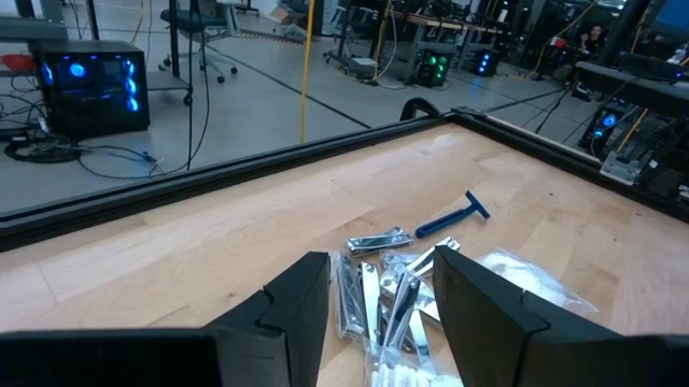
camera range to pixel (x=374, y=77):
418 cm
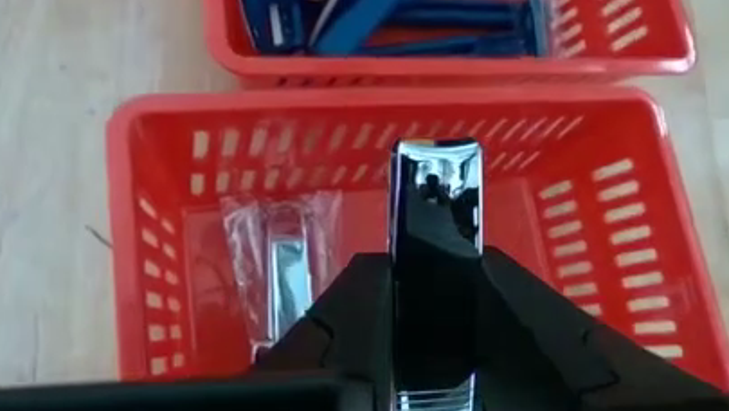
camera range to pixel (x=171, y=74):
18 cm
